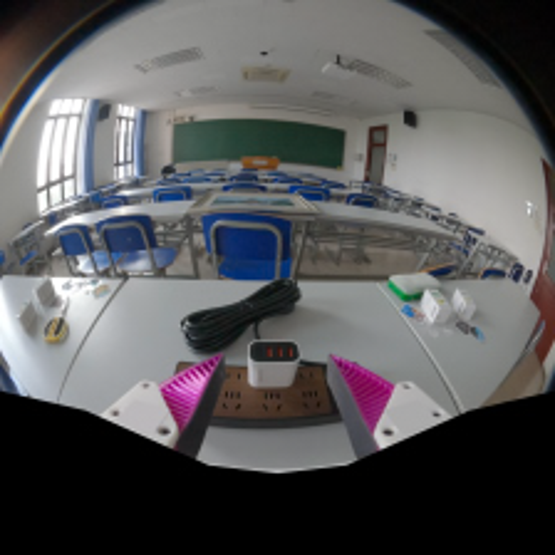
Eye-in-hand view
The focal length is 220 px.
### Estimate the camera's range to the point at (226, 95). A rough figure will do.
425 centimetres.

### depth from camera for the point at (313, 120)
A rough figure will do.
559 centimetres.

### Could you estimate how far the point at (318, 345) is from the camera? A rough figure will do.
32 centimetres.

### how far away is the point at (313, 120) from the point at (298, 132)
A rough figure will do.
72 centimetres.

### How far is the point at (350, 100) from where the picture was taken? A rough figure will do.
396 centimetres.

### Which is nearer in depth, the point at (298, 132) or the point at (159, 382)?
The point at (159, 382).

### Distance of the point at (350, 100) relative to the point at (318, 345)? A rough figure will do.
624 centimetres.

